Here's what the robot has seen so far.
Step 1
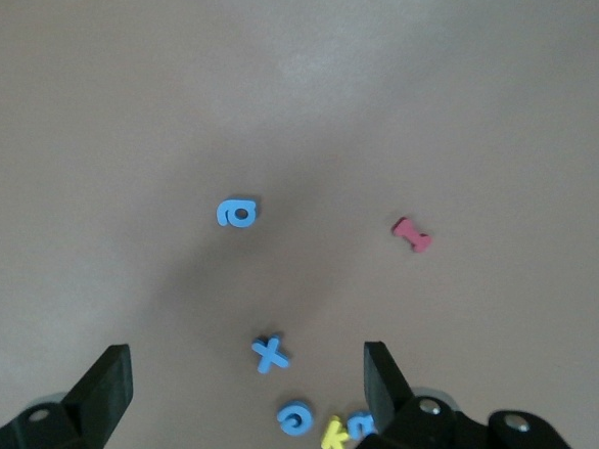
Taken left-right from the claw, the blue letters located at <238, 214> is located 1.9 cm left.
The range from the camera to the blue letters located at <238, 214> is 34.8 cm.
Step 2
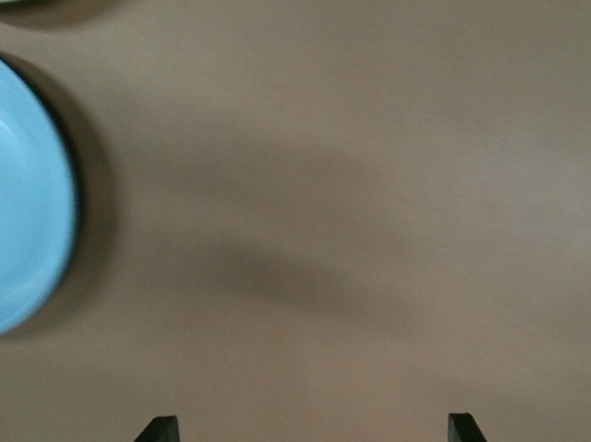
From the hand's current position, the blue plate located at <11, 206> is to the left.
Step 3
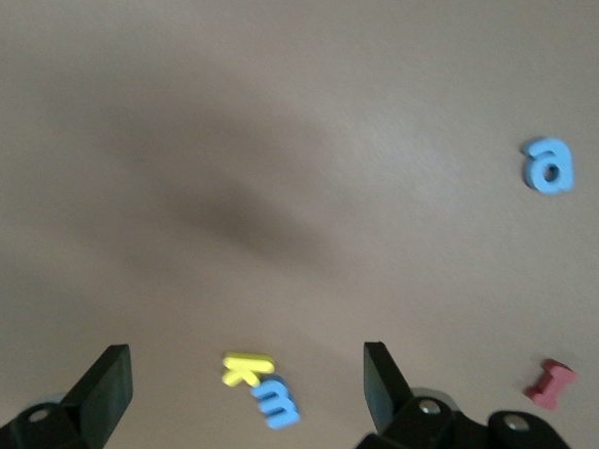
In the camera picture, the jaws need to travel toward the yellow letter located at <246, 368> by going down.
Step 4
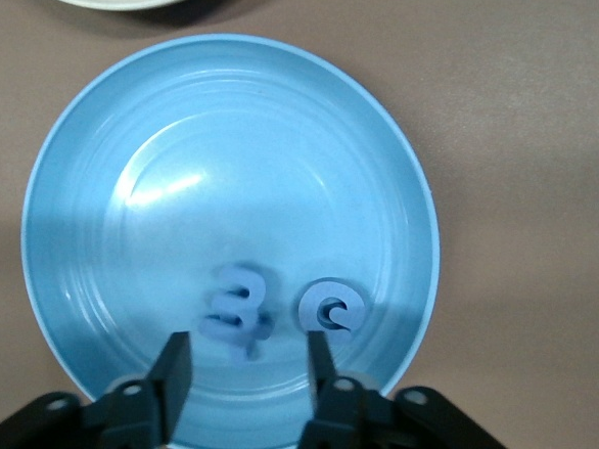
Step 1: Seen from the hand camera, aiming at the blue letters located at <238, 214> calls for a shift up.
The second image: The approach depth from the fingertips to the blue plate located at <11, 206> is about 14.3 cm.
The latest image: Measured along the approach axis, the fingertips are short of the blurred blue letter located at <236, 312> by 3.6 cm.
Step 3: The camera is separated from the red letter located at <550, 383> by 26.7 cm.
